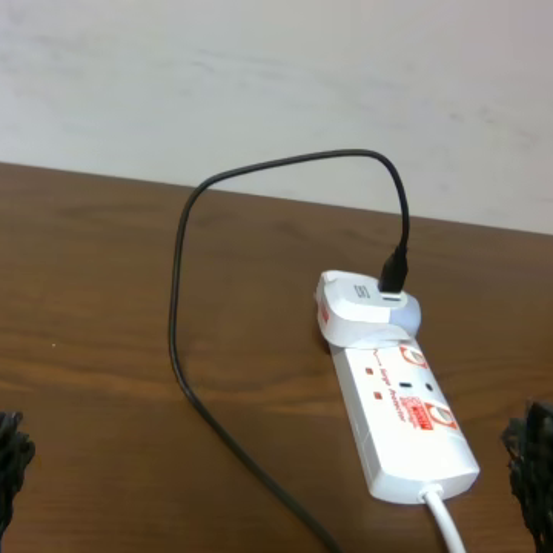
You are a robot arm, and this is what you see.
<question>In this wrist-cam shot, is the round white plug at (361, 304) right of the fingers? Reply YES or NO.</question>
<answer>YES</answer>
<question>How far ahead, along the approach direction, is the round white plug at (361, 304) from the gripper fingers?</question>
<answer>23.0 cm ahead.</answer>
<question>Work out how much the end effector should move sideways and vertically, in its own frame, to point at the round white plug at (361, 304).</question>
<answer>You'd move 6.9 cm right and 9.0 cm down.</answer>
